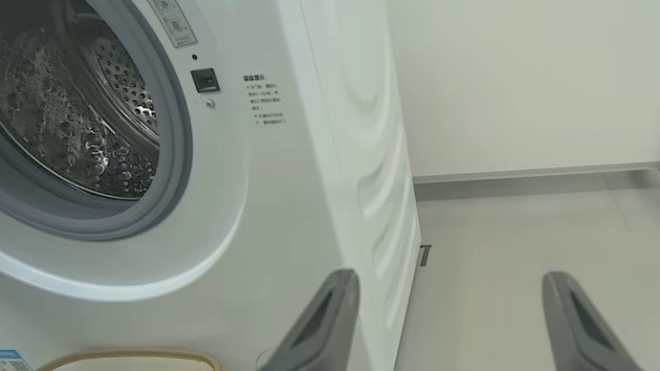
1. What's the range from the camera to pixel (389,245), in m? Roughly is fine.
0.68
2. Could you check which is nearer to the camera, pixel (3,188) or pixel (472,16)?
pixel (3,188)
3. Let me check the distance from pixel (389,245) to pixel (120,184). I need it in m. Roughly is fine.
0.35
4. Which object has the greater depth, pixel (120,184) or pixel (431,262)?
pixel (431,262)
5. pixel (313,5) vs pixel (383,262), which is further away
pixel (383,262)
